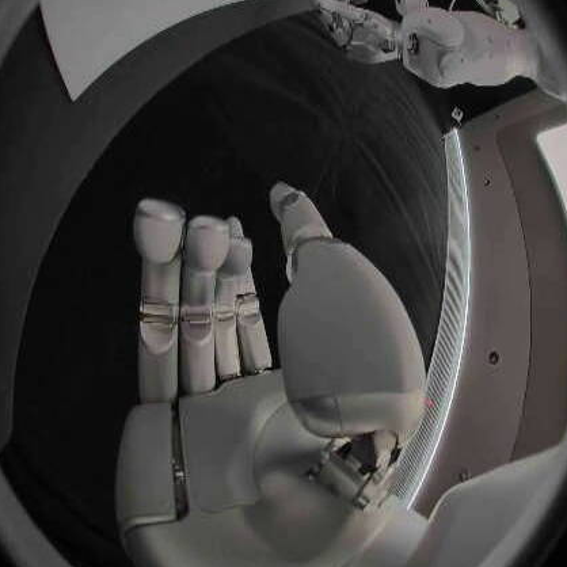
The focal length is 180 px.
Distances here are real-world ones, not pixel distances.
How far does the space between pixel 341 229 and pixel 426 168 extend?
125.9 centimetres

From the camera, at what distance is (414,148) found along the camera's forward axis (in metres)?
1.136

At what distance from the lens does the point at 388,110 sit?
100.1cm

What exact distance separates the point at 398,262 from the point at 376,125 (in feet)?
2.359

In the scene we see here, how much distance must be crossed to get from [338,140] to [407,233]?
678 mm

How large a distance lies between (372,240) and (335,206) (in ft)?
0.903

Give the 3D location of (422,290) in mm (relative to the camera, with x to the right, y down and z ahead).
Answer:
(1027, 60, 1138)

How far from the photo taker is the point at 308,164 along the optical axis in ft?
2.334

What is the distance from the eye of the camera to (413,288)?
1.078m

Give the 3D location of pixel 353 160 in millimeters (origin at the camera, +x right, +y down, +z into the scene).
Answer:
(371, -504, 830)

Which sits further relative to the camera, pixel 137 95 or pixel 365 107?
pixel 365 107

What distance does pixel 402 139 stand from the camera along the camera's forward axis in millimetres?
1055

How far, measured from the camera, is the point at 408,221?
1.049 meters

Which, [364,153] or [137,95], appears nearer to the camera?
[137,95]

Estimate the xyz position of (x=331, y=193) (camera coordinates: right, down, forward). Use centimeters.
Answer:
(22.0, -32.2, 76.9)

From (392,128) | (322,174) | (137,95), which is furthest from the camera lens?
(392,128)

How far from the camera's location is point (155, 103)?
0.145 m

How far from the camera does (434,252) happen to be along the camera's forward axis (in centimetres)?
122.5

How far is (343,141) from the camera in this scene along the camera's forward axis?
804 millimetres

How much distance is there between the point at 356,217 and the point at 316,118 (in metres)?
0.433

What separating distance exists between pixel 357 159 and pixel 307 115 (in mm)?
329

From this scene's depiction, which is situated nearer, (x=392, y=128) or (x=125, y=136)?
(x=125, y=136)

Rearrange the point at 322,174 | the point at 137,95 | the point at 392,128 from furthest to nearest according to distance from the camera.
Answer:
the point at 392,128 > the point at 322,174 > the point at 137,95
